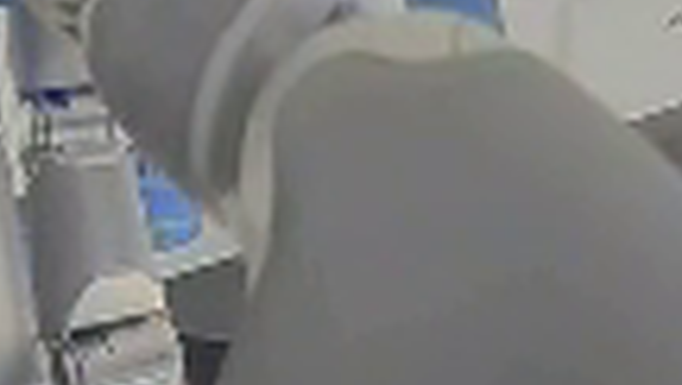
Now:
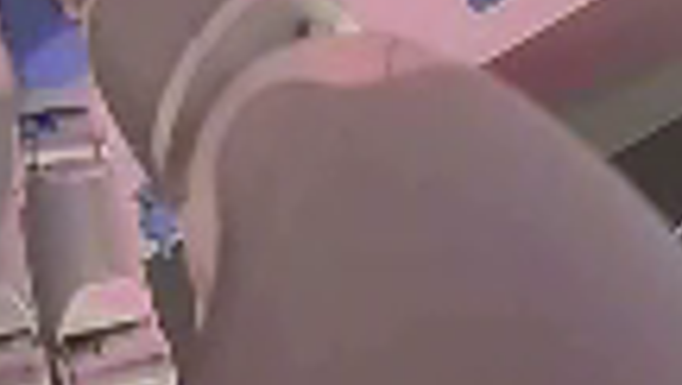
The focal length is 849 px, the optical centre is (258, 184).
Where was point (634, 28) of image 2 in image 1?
out of view
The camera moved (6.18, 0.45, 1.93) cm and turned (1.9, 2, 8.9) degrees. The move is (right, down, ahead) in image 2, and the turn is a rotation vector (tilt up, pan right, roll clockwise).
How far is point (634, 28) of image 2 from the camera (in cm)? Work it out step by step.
Match in image 1: out of view, so can't triangulate
Estimated depth ~ 42.1 cm
